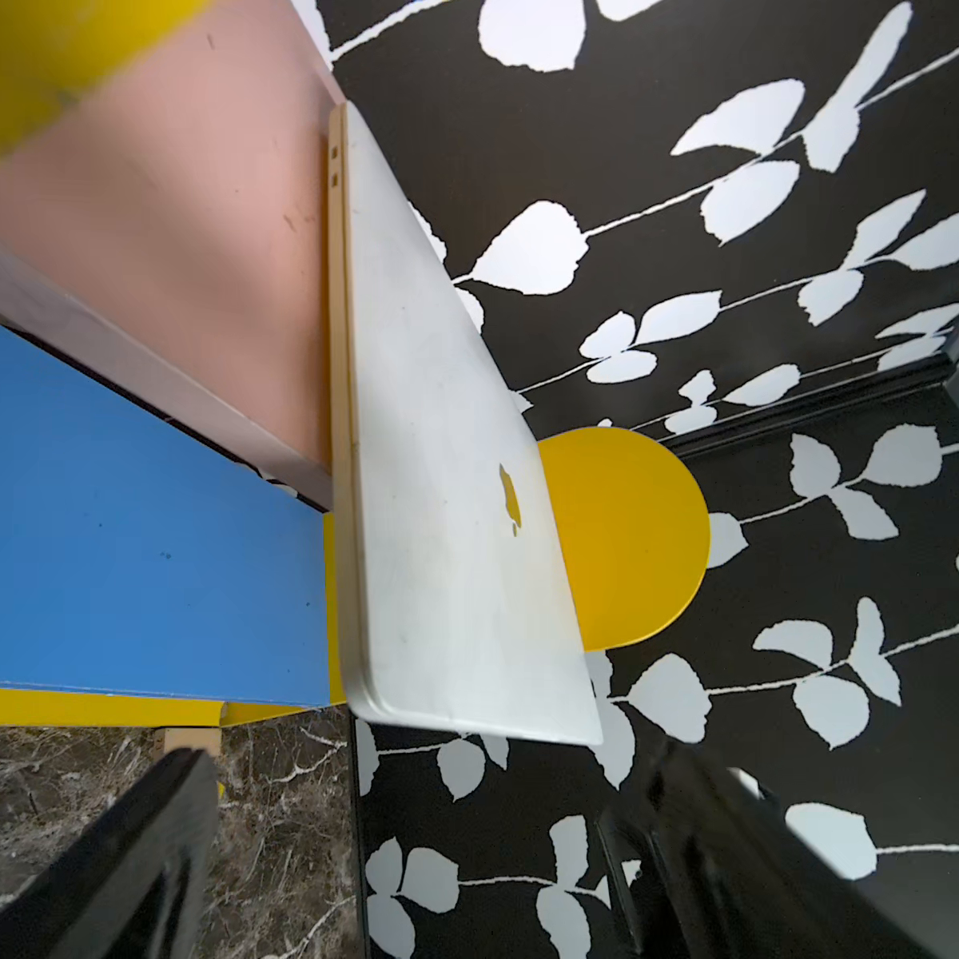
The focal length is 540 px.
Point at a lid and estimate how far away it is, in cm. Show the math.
Location: (444, 541)
Edges: (346, 103), (477, 733)
Span in the image = √((477 - 346)² + (733 - 103)²) = 643 px
Physical span ≈ 20.9 cm
Depth = focal length × physical span / span in the image = 540 × 20.9 / 643 = 17.6 cm
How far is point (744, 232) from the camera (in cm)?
49.8
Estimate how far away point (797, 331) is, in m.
0.651
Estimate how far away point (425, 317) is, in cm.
22.2
